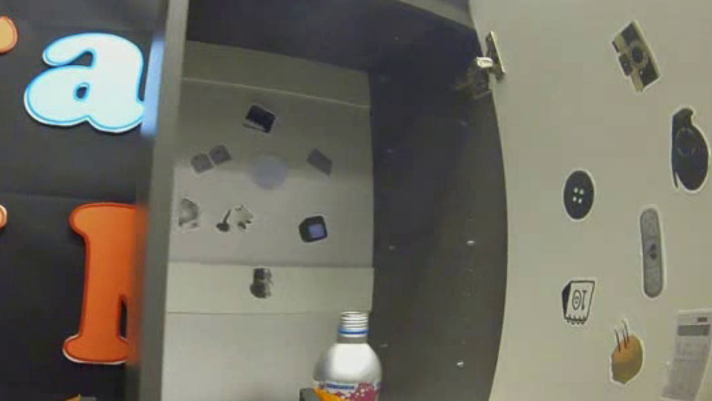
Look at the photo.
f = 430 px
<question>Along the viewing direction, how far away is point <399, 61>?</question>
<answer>634 mm.</answer>
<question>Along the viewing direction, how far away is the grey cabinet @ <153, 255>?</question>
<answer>256 mm.</answer>
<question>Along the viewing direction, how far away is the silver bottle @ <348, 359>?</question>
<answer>362 mm.</answer>
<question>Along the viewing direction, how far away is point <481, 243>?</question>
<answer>473 mm.</answer>
